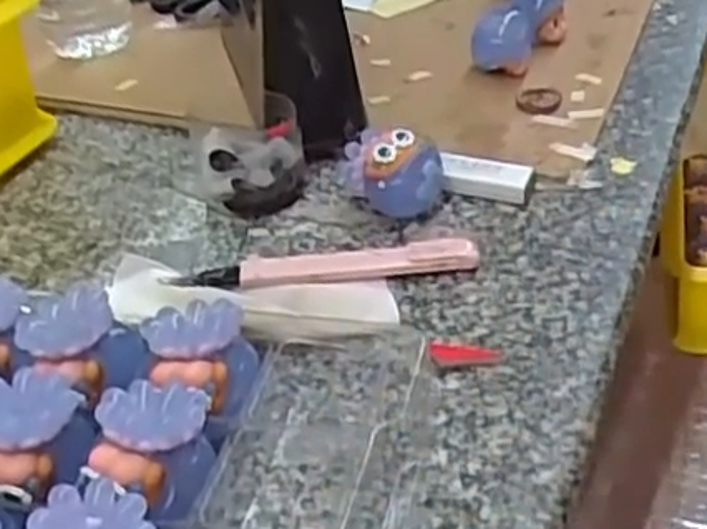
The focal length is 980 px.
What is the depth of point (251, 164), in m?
0.521
